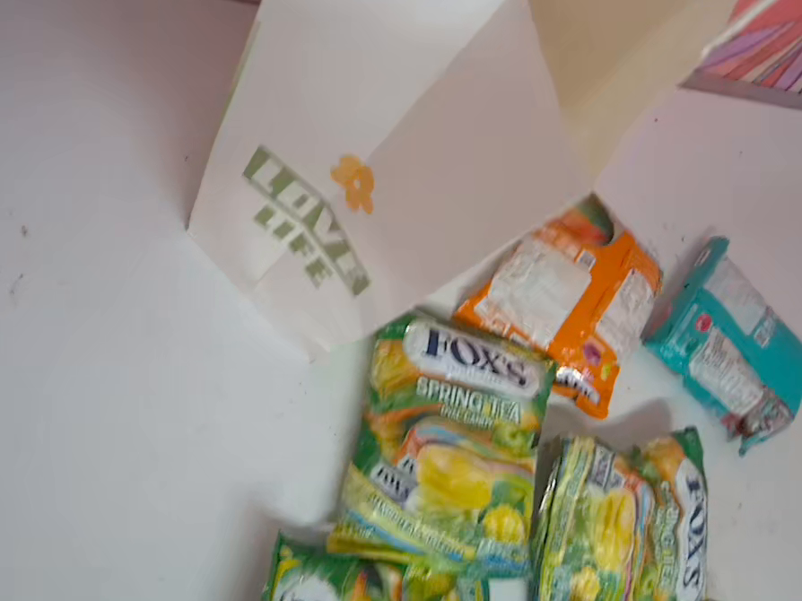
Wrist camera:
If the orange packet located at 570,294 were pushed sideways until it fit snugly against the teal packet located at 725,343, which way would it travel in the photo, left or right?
right
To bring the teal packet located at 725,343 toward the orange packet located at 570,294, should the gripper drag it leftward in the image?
yes
